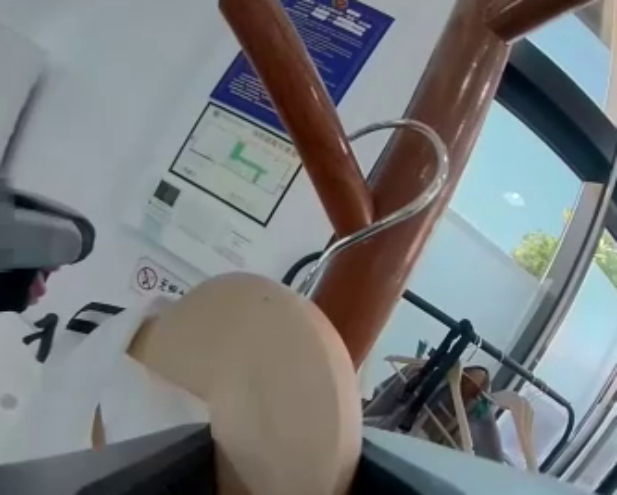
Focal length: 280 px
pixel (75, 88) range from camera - 672 millimeters
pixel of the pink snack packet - not in the image
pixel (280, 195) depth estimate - 661 millimeters
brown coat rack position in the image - (438, 134)
